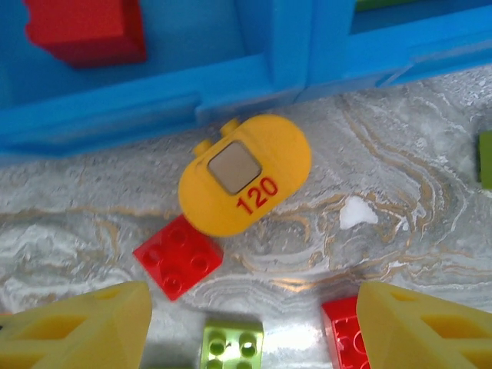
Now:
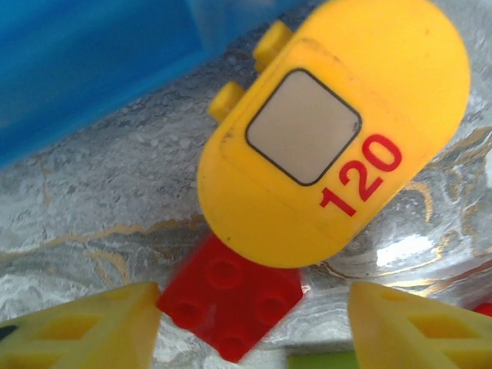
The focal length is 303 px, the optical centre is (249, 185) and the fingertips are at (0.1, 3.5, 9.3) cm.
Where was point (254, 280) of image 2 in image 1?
[195, 247]
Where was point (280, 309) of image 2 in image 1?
[206, 267]
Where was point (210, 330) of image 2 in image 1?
[162, 274]
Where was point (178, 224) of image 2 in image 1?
[158, 213]
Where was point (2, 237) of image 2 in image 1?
[42, 199]
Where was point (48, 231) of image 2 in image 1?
[73, 202]
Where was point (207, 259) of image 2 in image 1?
[171, 227]
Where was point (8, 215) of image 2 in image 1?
[51, 186]
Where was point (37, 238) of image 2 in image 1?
[65, 204]
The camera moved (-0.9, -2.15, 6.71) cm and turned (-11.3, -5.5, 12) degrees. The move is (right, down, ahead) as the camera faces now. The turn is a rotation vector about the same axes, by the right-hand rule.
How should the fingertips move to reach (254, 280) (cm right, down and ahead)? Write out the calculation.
In image 1: (195, 247)
Lens distortion: small
Without the rotation = (195, 247) rotated by (11.3, 5.5, -12) degrees = (233, 193)
Disparity in y = 193 − 280 = -87 px
Pixels from centre = 193 − 185 = 8 px
Depth = (focal length × move down − pixels from centre × move ahead) / disparity = (303 × (-2.15) − 8 × 6.71) / (-87) = (-651.45 − 53.68) / (-87) = -705.13 / (-87) = 8.1 cm
Right of the camera = (x − centre x) × depth / focal length = (254 − 249) × 8.1 / 303 = 0.1 cm
Down from the camera = (y − centre y) × depth / focal length = (280 − 185) × 8.1 / 303 = 2.5 cm
From the fingertips = (right, down, depth) − fingertips = (0.1, 2.5, 8.1) − (0.1, 3.5, 9.3) = (0.0, -1.0, -1.2) cm
Between the fingers? maybe
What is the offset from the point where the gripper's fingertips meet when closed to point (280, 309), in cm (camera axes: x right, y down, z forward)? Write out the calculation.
In image 1: (206, 267)
Lens distortion: small
Without the rotation = (206, 267) rotated by (11.3, 5.5, -12) degrees = (247, 209)
Disparity in y = 209 − 309 = -100 px
Pixels from centre = 209 − 185 = 24 px
Depth = (focal length × move down − pixels from centre × move ahead) / disparity = (303 × (-2.15) − 24 × 6.71) / (-100) = (-651.45 − 161.04) / (-100) = -812.49 / (-100) = 8.1 cm
Right of the camera = (x − centre x) × depth / focal length = (280 − 249) × 8.1 / 303 = 0.8 cm
Down from the camera = (y − centre y) × depth / focal length = (309 − 185) × 8.1 / 303 = 3.3 cm
From the fingertips = (right, down, depth) − fingertips = (0.8, 3.3, 8.1) − (0.1, 3.5, 9.3) = (0.7, -0.2, -1.2) cm
Between the fingers? yes
